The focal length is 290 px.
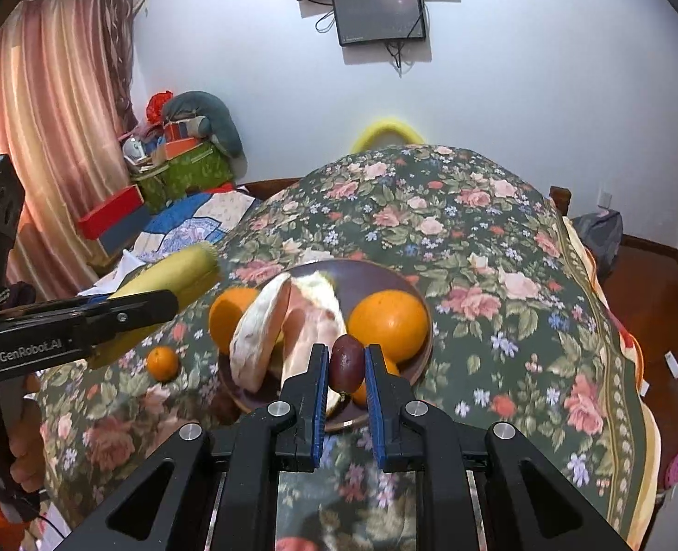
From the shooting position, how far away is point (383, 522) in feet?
0.410

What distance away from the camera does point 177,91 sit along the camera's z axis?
1.398m

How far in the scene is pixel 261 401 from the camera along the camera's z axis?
0.207m

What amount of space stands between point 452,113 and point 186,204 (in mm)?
1243

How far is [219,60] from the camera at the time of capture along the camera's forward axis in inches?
48.01

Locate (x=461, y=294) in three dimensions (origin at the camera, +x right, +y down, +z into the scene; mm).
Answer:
(128, 19, 282)

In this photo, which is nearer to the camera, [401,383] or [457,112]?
[401,383]

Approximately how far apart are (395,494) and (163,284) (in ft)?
0.637

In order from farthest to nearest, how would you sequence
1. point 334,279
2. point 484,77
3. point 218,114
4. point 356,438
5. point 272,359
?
1. point 218,114
2. point 484,77
3. point 334,279
4. point 272,359
5. point 356,438

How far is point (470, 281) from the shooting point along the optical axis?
0.967 feet

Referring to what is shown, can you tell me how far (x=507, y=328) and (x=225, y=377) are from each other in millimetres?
259

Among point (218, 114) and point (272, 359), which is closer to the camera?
point (272, 359)

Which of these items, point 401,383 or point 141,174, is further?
point 141,174

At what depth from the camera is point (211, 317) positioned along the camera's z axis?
229 millimetres

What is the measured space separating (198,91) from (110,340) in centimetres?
174.8

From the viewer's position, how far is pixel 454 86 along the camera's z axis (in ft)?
3.415

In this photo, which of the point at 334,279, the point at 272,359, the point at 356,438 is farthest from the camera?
the point at 334,279

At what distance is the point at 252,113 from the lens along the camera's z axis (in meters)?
1.413

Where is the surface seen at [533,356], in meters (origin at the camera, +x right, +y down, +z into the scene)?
(0.177, 0.072, 0.210)

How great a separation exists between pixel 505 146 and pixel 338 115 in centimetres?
85.2

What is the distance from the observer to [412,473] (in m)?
0.148

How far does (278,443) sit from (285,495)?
0.424ft

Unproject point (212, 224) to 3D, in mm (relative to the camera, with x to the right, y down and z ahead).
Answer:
(-431, -176, 905)
